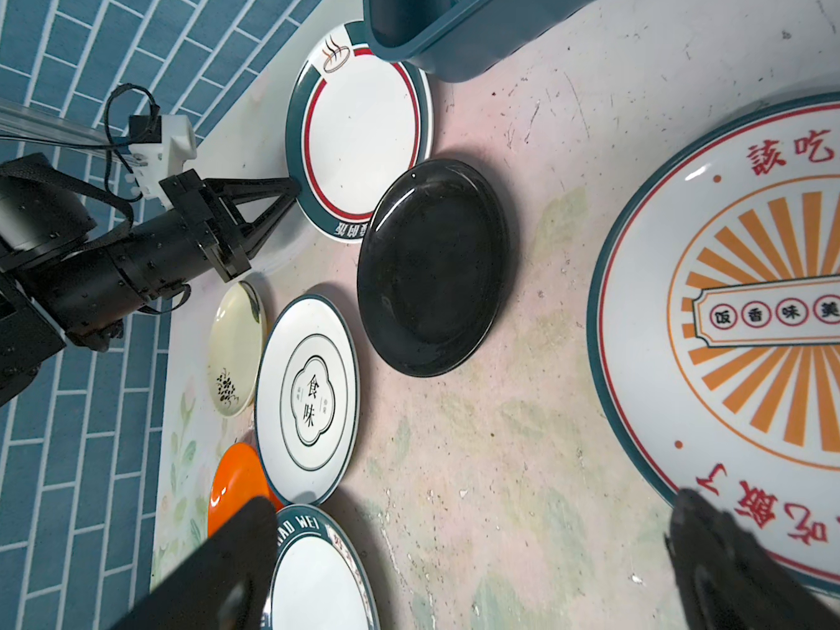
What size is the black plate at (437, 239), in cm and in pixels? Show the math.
Real size ~ 15.0 cm
Edge pixels: (419, 376), (445, 160)
Size in the image = sqrt((445 - 419)**2 + (376 - 160)**2) = 218 px
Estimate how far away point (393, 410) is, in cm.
34.0
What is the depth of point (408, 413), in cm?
32.9
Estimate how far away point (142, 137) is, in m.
0.358
